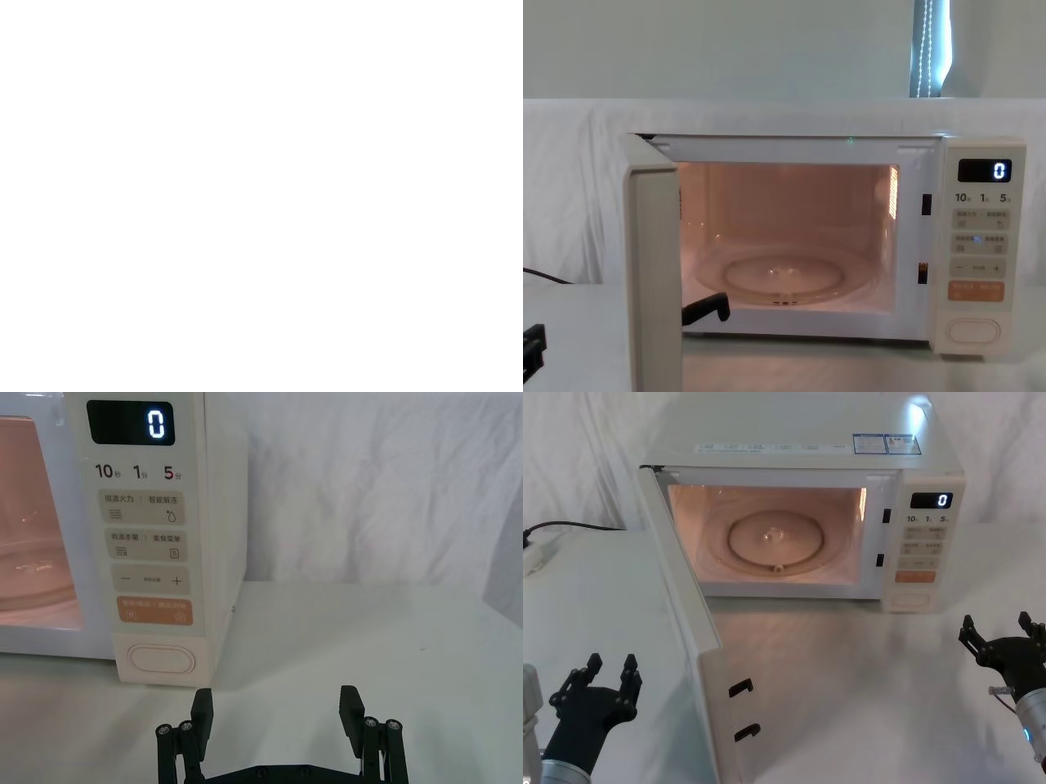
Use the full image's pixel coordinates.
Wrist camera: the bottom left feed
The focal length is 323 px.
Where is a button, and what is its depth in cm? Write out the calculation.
Pixel: (161, 658)
Opposite edges: (128, 657), (194, 661)
Size in pixels = sqrt((194 - 128)^2 + (661 - 657)^2) = 66 px
True size ≈ 5.6 cm
Distance = focal length * true size / size in pixels = 323 * 5.6 / 66 = 27.4 cm
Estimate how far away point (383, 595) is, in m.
0.490
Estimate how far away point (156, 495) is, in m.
0.211
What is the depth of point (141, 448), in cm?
20.0
